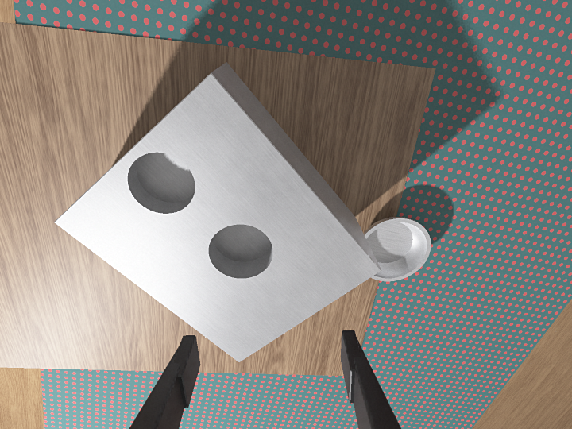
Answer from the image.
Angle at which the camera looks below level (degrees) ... 63
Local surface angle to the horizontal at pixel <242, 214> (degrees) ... 0
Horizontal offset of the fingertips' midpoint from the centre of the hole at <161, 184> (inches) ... 3
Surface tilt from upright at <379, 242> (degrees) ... 90
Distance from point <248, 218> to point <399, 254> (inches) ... 7
